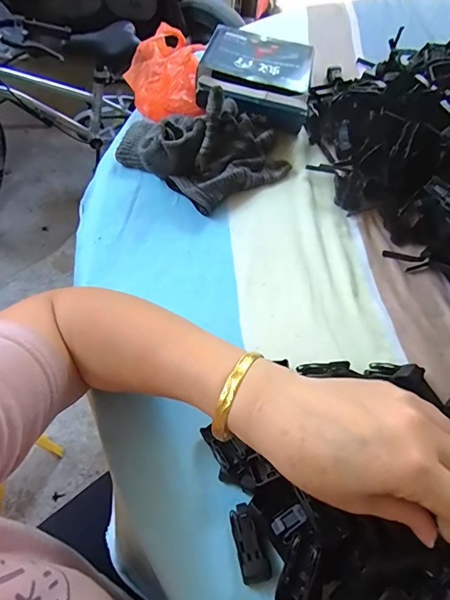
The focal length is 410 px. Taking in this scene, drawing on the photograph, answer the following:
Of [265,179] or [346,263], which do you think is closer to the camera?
[346,263]

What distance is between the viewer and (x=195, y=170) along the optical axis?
1.561 ft

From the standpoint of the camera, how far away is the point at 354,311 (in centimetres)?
39.7

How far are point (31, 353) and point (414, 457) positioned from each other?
23.3cm

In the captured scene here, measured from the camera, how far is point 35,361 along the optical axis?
271mm

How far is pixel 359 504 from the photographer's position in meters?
0.21

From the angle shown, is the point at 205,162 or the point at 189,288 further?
the point at 205,162

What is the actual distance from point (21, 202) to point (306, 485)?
1813mm

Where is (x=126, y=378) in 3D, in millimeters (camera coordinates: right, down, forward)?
(-69, 55, 288)

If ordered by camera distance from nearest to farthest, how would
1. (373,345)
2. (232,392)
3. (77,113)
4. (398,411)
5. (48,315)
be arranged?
(398,411), (232,392), (48,315), (373,345), (77,113)

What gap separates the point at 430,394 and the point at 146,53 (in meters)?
0.55

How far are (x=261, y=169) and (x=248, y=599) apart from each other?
41.1 cm

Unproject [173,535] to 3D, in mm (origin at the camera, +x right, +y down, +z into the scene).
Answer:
(-39, 176, 309)

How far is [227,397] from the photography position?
9.18 inches

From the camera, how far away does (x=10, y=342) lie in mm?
267

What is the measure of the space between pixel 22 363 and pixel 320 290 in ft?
0.89

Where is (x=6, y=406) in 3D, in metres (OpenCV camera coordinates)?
(-0.127, 0.062, 0.242)

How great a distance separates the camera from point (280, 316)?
1.292 ft

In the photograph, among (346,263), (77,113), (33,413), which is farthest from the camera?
(77,113)

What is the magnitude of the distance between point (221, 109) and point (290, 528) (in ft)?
1.31

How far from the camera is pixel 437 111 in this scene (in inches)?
16.05

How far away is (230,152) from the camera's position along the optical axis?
0.47m

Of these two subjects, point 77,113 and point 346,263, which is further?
point 77,113
